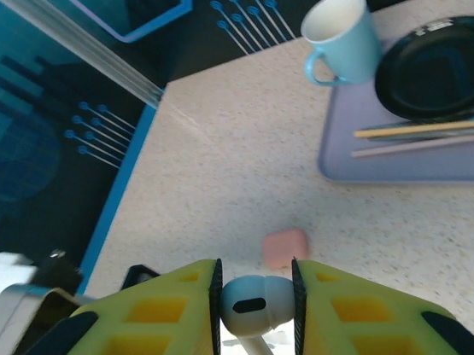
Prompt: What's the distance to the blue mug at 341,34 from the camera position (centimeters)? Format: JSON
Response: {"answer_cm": 38.8}

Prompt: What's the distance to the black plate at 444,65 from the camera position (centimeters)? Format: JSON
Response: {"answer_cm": 39.3}

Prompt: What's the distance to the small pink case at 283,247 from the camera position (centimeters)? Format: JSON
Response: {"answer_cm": 40.0}

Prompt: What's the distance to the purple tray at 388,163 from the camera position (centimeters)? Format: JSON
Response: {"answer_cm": 39.0}

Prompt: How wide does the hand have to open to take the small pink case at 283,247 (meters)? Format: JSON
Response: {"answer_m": 0.059}

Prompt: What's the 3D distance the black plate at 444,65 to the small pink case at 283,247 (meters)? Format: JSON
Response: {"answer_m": 0.289}

